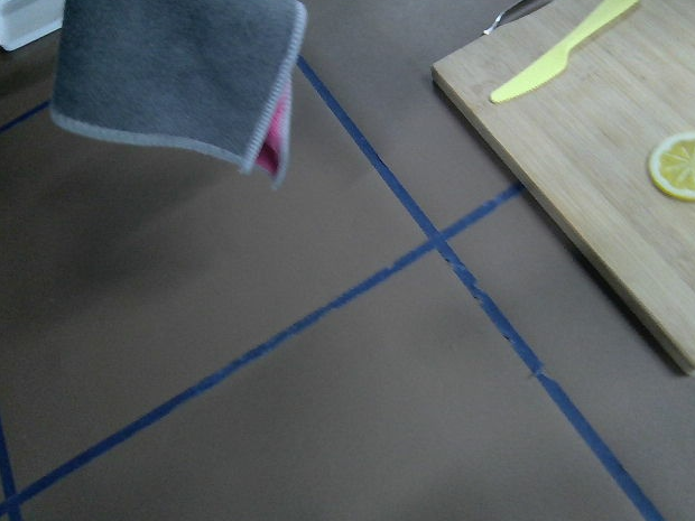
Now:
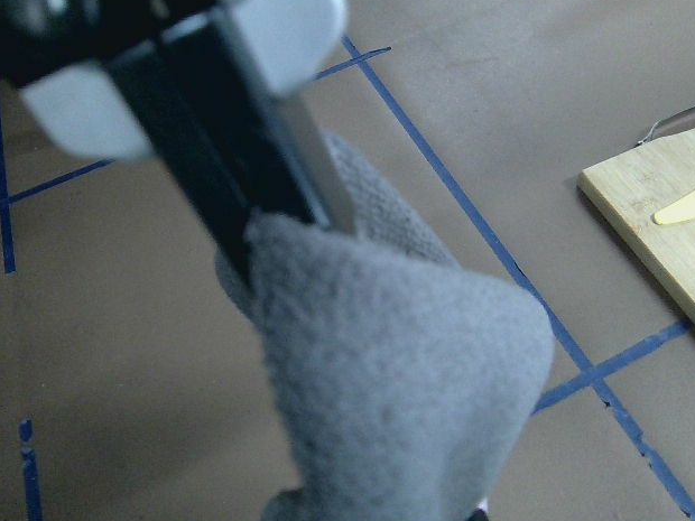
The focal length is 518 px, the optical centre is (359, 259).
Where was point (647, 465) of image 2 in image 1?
[478, 305]
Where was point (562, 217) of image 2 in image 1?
[418, 110]
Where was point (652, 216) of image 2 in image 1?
[489, 96]
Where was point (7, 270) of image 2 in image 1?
out of view
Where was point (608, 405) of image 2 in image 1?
[448, 261]
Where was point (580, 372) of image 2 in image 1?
[427, 238]
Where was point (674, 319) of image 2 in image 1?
[508, 185]
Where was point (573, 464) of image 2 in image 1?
[417, 312]
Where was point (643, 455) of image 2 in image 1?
[476, 298]
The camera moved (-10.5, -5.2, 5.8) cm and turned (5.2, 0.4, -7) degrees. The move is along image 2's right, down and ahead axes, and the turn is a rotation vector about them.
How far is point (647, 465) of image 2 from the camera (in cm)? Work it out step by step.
Match in image 1: (478, 305)
Lens distortion: small
Without the rotation = (478, 305) rotated by (-5.2, -0.4, 7) degrees = (466, 367)
Parallax in x = 466 - 647 = -181 px
Pixels from centre = 466 - 359 = 107 px
Depth = (focal length * move right - pixels from centre * move ahead) / parallax = (518 * (-10.5) - 107 * 5.8) / (-181) = (-5439 - 620.6) / (-181) = -6059.6 / (-181) = 33.5 cm
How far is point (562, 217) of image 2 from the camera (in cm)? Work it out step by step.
Match in image 1: (418, 110)
Lens distortion: small
Without the rotation = (418, 110) rotated by (-5.2, -0.4, 7) degrees = (428, 168)
Parallax in x = 428 - 562 = -134 px
Pixels from centre = 428 - 359 = 69 px
Depth = (focal length * move right - pixels from centre * move ahead) / parallax = (518 * (-10.5) - 69 * 5.8) / (-134) = (-5439 - 400.2) / (-134) = -5839.2 / (-134) = 43.6 cm
